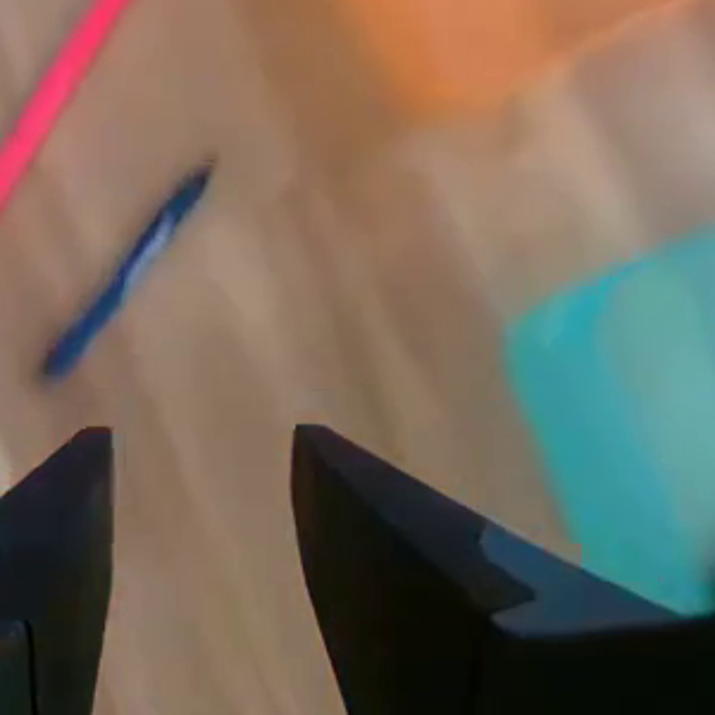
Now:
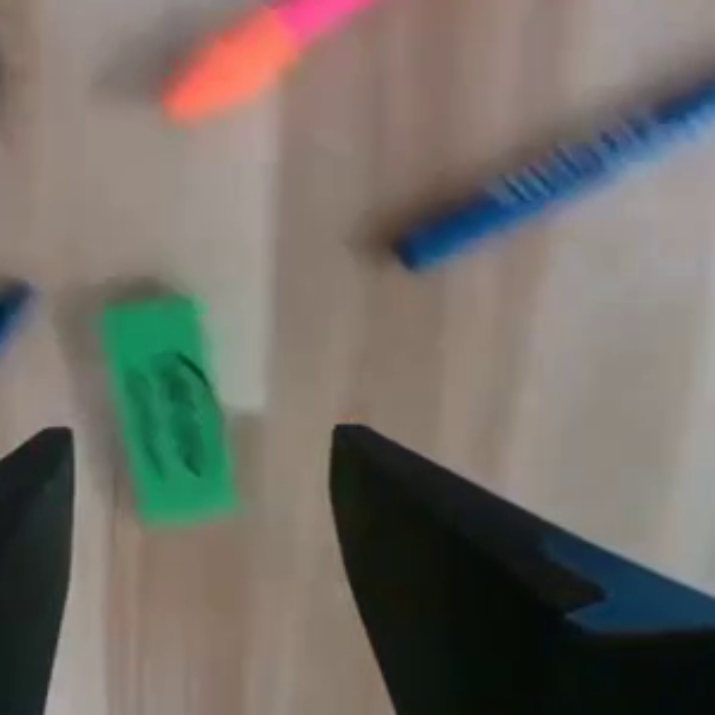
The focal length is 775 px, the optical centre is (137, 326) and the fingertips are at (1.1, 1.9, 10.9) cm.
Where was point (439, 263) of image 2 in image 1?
[74, 367]
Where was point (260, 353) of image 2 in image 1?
[4, 463]
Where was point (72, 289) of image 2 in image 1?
out of view
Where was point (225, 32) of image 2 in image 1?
out of view
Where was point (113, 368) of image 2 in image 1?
out of view
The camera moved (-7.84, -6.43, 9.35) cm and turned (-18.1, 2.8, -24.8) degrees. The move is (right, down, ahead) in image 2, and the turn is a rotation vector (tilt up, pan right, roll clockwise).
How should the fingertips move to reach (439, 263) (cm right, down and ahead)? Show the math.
Same point in image 1: (74, 367)
Lens distortion: small
Without the rotation = (74, 367) rotated by (18.1, -2.8, 24.8) degrees = (76, 84)
Disparity in x = 76 − 439 = -363 px
Pixels from centre = 76 − 137 = -61 px
Depth = (focal length × move right − pixels from centre × move ahead) / disparity = (775 × (-7.84) − (-61) × 9.35) / (-363) = (-6076 − (-570.35)) / (-363) = -5505.65 / (-363) = 15.2 cm
Right of the camera = (x − centre x) × depth / focal length = (439 − 137) × 15.2 / 775 = 5.9 cm
Down from the camera = (y − centre y) × depth / focal length = (263 − 326) × 15.2 / 775 = -1.2 cm
From the fingertips = (right, down, depth) − fingertips = (5.9, -1.2, 15.2) − (1.1, 1.9, 10.9) = (4.8, -3.1, 4.3) cm
Between the fingers? no
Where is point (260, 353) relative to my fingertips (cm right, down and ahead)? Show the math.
Same point in image 1: (4, 463)
Lens distortion: small
Without the rotation = (4, 463) rotated by (18.1, -2.8, 24.8) degrees = (-29, 146)
Disparity in x = -29 − 260 = -289 px
Pixels from centre = -29 − 137 = -166 px
Depth = (focal length × move right − pixels from centre × move ahead) / disparity = (775 × (-7.84) − (-166) × 9.35) / (-289) = (-6076 − (-1552.1)) / (-289) = -4523.9 / (-289) = 15.7 cm
Right of the camera = (x − centre x) × depth / focal length = (260 − 137) × 15.7 / 775 = 2.5 cm
Down from the camera = (y − centre y) × depth / focal length = (353 − 326) × 15.7 / 775 = 0.5 cm
From the fingertips = (right, down, depth) − fingertips = (2.5, 0.5, 15.7) − (1.1, 1.9, 10.9) = (1.4, -1.4, 4.8) cm
Between the fingers? no
